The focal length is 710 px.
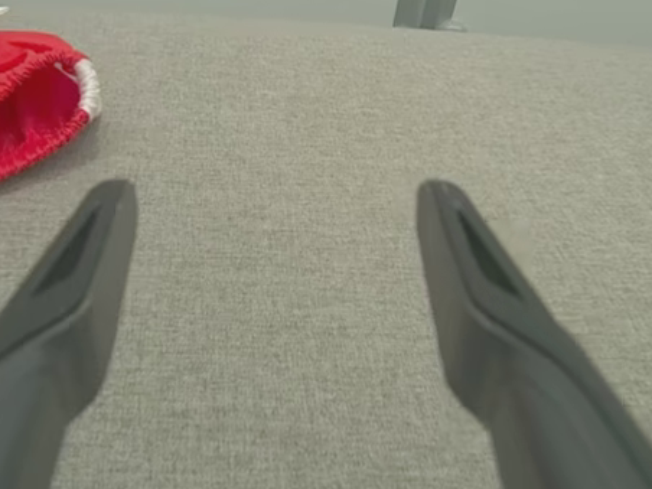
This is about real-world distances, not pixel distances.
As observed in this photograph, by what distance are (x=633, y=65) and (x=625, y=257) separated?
22.0 centimetres

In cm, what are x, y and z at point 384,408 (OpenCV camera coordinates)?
(1.7, 4.9, 22.2)

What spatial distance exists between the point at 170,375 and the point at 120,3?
0.594 m

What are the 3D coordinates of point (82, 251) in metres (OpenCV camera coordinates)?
(-0.030, 0.001, 0.087)

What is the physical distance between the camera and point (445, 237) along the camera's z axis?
0.308 ft

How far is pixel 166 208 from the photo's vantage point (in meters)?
0.271

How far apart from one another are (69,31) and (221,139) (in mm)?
147

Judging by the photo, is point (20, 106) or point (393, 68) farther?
point (393, 68)

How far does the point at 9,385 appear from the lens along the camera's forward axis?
7.1 cm

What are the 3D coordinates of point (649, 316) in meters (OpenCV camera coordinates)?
(0.115, 0.025, 0.266)

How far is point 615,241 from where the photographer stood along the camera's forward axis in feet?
0.968

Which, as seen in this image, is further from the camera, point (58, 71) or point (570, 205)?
point (570, 205)

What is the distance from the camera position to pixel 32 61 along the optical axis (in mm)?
268

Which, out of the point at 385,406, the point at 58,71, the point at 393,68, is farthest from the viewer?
the point at 393,68

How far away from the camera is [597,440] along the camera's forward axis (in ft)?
0.231

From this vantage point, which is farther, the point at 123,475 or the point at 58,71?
the point at 58,71

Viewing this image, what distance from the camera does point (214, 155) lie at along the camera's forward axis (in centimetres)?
30.1

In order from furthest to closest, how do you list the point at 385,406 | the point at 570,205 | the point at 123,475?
the point at 570,205 > the point at 385,406 > the point at 123,475

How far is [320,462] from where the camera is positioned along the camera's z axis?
20.7 cm

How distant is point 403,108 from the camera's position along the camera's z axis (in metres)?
0.353

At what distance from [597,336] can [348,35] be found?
0.257 m

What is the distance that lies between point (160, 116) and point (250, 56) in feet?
0.278

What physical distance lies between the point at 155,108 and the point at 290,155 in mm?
70
